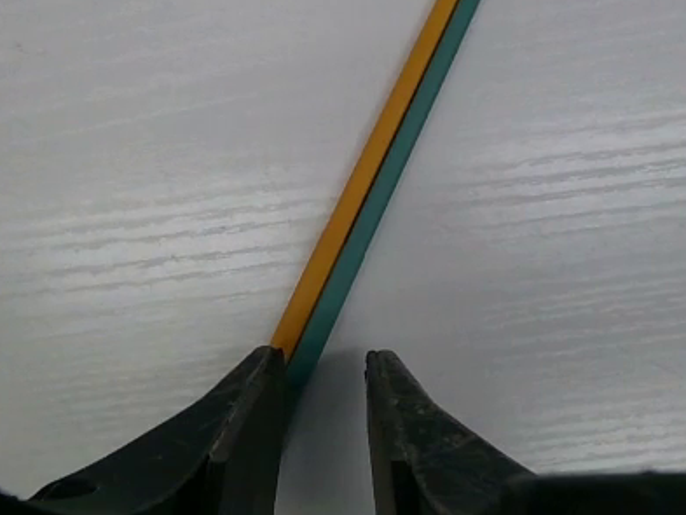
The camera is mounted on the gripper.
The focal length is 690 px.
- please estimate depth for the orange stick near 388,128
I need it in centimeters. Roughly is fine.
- Approx. 16 centimeters.
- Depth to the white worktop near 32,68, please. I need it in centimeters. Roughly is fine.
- Approx. 16 centimeters.
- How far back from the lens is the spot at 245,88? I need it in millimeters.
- Approx. 157 millimeters.
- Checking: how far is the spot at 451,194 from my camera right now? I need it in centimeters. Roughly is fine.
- Approx. 16 centimeters.
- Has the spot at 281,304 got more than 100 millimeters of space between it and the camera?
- Yes.
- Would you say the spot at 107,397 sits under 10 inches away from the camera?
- Yes.
